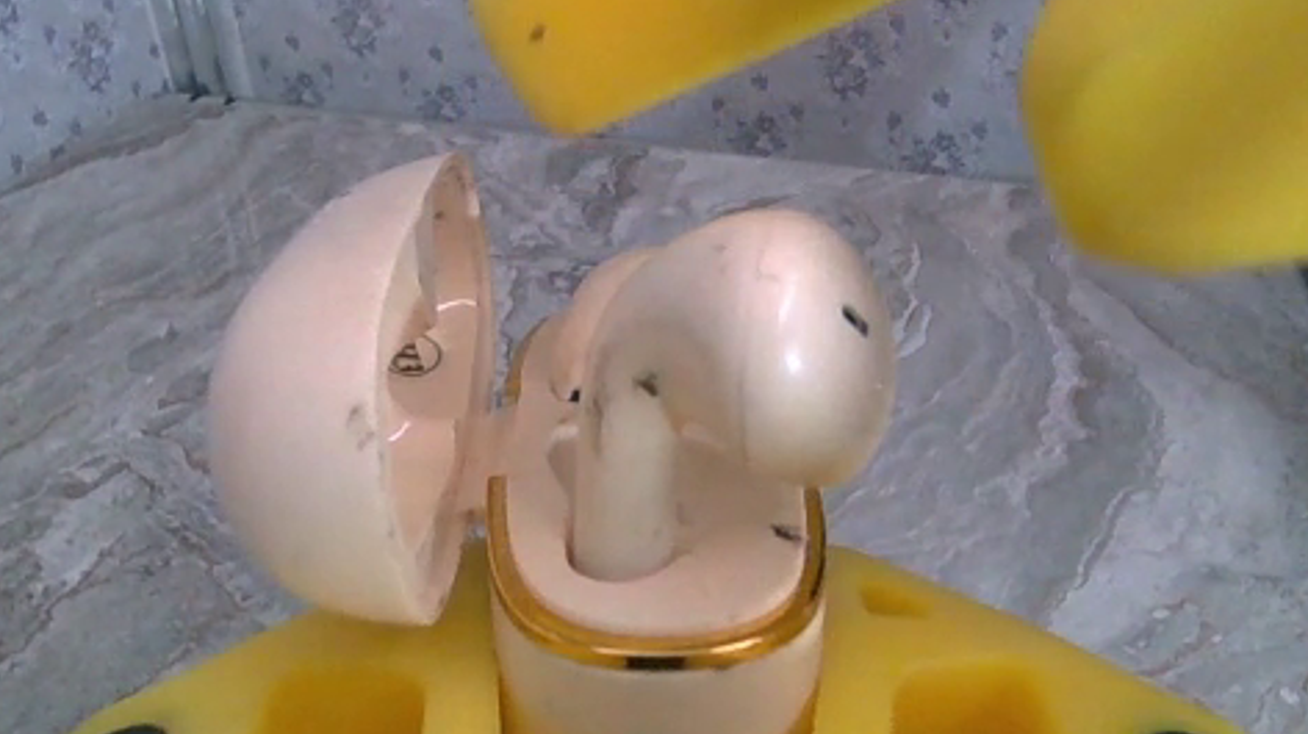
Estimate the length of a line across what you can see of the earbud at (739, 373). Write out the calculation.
Physical size ≈ 2.0 cm
Opposite edges: (577, 440), (885, 315)
Size in the image = sqrt((885 - 577)^2 + (440 - 315)^2) = 332 px
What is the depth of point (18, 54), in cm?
67.2
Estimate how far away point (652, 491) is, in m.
0.063
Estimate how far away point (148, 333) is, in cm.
51.2
